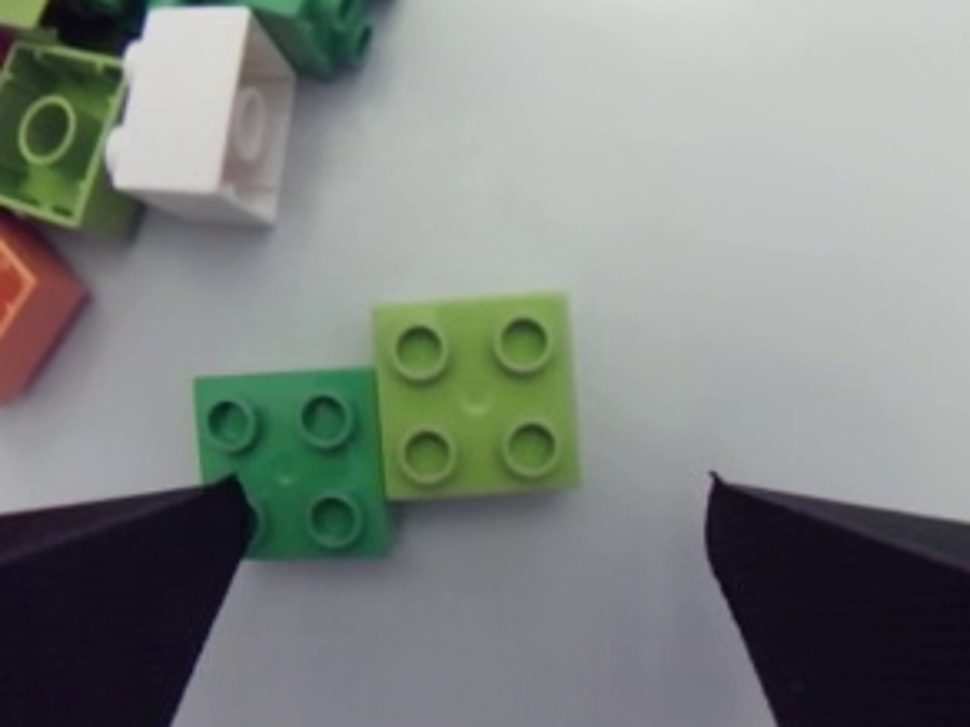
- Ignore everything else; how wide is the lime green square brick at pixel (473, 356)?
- Somewhere near 3.0 centimeters.
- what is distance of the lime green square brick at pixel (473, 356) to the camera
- The camera is 11.8 centimeters from the lime green square brick at pixel (473, 356).
